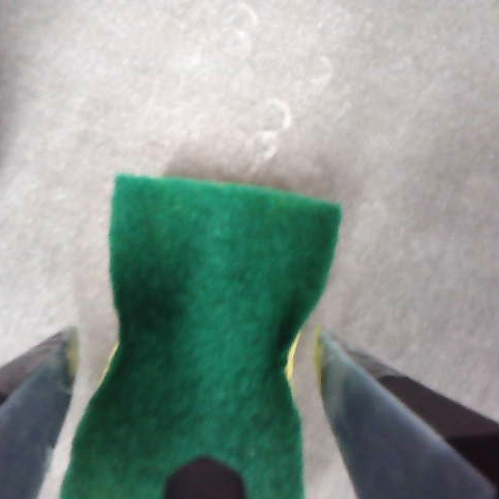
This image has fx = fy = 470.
**Vertical offset of the sponge at (220, 265) w.r.t. gripper axis, end-effector frame. Use millimeters. Format: JSON Count up as positive.**
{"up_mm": 21}

**what sideways move puts the gripper in line with the sponge at (220, 265)? Use millimeters. Format: JSON Positive means right.**
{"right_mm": 7}

